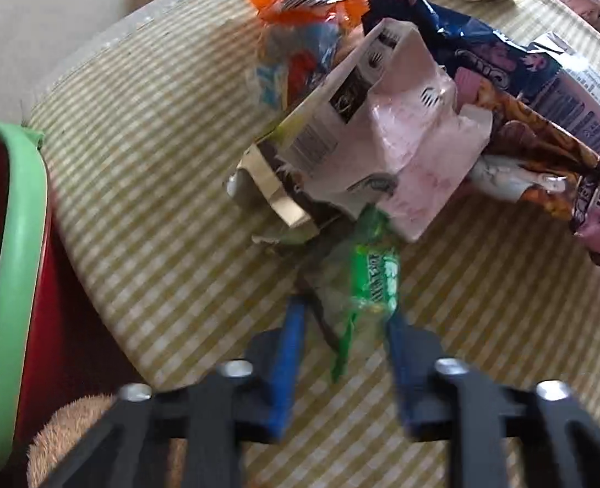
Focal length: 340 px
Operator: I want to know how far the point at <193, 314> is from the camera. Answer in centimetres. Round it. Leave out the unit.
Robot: 14
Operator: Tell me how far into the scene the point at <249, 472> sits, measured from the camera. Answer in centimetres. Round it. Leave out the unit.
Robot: 12
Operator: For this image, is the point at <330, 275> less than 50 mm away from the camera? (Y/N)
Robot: N
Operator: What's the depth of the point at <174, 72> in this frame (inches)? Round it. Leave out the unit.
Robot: 8
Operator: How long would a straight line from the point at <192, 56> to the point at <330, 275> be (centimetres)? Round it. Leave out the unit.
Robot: 18
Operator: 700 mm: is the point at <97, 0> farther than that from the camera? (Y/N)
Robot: N
